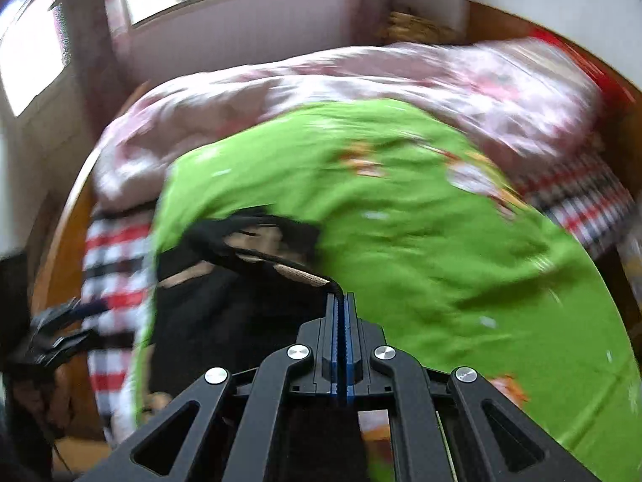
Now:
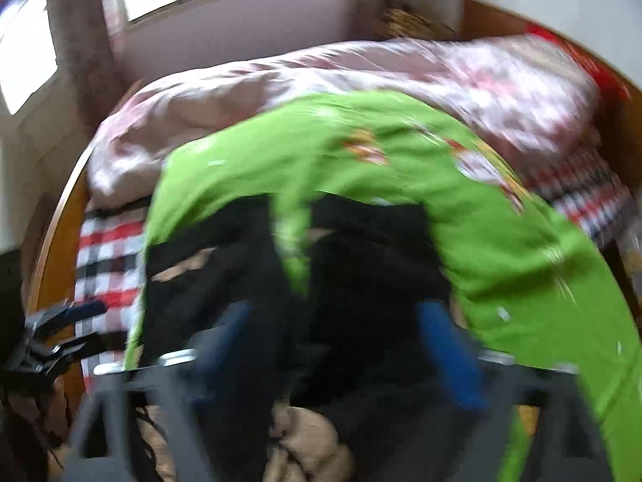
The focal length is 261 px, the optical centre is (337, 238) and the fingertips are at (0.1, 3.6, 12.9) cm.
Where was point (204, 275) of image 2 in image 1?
[210, 281]
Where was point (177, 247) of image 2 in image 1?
[184, 253]
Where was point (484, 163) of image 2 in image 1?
[478, 175]
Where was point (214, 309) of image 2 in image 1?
[218, 313]
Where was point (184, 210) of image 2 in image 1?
[190, 217]
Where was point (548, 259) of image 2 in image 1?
[537, 269]
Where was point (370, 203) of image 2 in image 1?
[364, 215]
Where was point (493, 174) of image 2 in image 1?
[486, 185]
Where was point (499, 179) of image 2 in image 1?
[491, 190]
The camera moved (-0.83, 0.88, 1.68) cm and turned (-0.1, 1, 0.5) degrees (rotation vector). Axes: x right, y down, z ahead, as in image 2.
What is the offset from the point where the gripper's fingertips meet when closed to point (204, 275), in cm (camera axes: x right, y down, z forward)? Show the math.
In image 1: (210, 281)
Lens distortion: too large to triangulate
Depth by eye ≈ 19.3 cm
Right of the camera ≈ -11.0 cm
Down from the camera ≈ 3.1 cm
From the fingertips = (right, down, depth) - fingertips = (-11.0, 3.1, 19.3) - (0.1, 3.6, 12.9) = (-11.1, -0.5, 6.4) cm
Between the fingers? no
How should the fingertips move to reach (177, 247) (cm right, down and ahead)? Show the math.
In image 1: (184, 253)
Lens distortion: too large to triangulate
Depth by eye ≈ 21.8 cm
Right of the camera ≈ -15.5 cm
Down from the camera ≈ 0.9 cm
From the fingertips = (right, down, depth) - fingertips = (-15.5, 0.9, 21.8) - (0.1, 3.6, 12.9) = (-15.6, -2.7, 8.9) cm
Between the fingers? no
